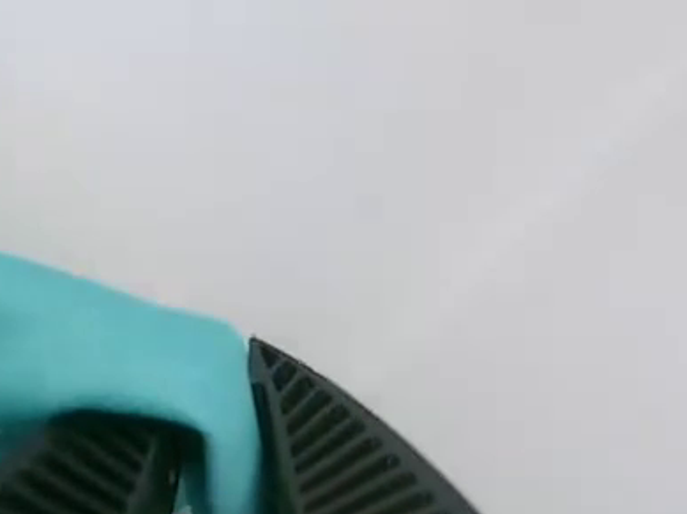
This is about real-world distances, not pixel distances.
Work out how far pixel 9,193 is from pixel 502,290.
~303 millimetres.

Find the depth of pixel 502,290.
~500 millimetres.

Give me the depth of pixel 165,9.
~440 millimetres.

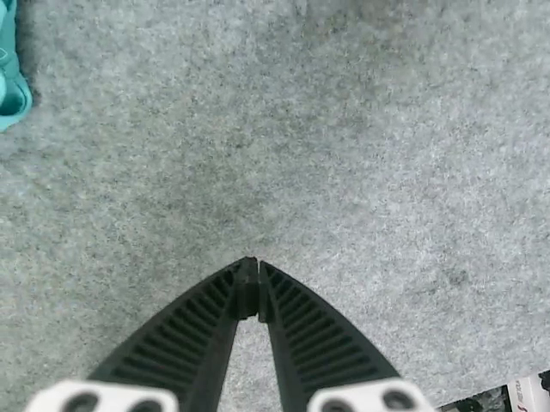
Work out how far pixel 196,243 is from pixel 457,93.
~186 millimetres.

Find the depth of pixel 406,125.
~239 millimetres.

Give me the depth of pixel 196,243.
~245 millimetres.

